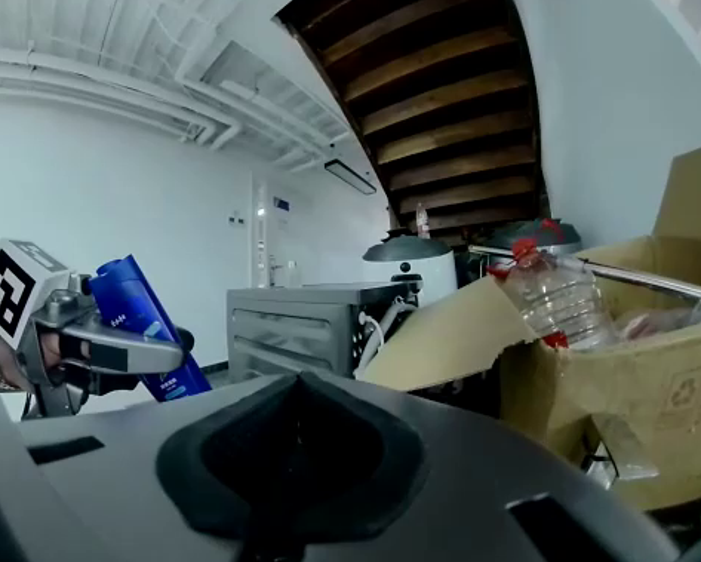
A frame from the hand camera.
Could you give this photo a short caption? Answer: Gripper holding a blue bottle near a staircase
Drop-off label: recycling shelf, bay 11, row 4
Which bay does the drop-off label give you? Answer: Bay 11
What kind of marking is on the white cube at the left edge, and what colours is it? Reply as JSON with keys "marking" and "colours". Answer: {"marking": "square fiducial-style pattern", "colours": ["black", "white"]}
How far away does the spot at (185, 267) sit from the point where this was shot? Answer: 161.4 cm, roughly.
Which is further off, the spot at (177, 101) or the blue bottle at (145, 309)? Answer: The spot at (177, 101), it's more distant.
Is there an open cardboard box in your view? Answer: Yes
